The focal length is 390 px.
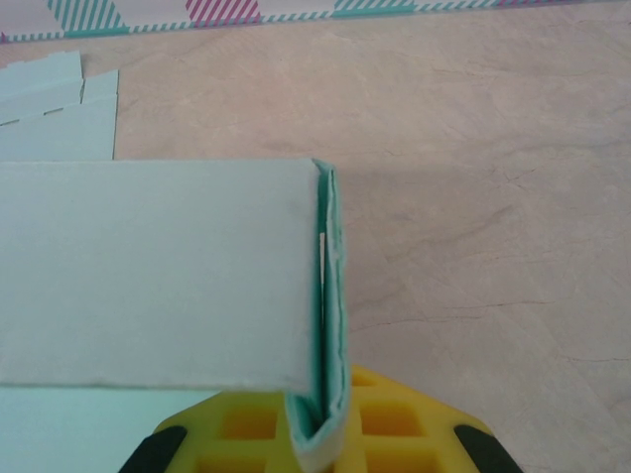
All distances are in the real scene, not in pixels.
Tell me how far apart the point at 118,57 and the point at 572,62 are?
454 millimetres

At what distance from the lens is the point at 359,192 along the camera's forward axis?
288 millimetres

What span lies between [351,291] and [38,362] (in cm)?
19.9

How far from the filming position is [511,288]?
0.237m

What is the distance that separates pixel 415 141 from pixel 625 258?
159mm

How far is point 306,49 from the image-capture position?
393 millimetres

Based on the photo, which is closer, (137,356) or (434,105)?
(137,356)

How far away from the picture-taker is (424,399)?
0.236 feet

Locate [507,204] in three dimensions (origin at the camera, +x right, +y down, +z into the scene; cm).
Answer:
(13.2, -2.2, 26.8)

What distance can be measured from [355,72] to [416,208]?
163 mm

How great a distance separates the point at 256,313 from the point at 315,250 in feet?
0.052

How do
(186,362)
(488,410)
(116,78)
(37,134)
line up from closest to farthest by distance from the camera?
(186,362)
(488,410)
(37,134)
(116,78)

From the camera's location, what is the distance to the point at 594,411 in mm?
197

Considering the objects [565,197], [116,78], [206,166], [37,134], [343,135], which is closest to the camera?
[206,166]

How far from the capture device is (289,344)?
62mm

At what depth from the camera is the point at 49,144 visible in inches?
14.27

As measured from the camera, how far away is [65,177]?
0.268 feet

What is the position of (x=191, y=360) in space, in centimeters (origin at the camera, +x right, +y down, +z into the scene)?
(-1.9, 1.9, 6.0)

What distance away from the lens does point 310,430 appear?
6.2 cm

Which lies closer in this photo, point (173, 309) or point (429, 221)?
point (173, 309)

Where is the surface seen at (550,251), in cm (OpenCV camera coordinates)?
(14.8, 0.9, 24.6)

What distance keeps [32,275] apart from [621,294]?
0.917ft

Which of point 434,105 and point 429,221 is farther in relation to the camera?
point 434,105
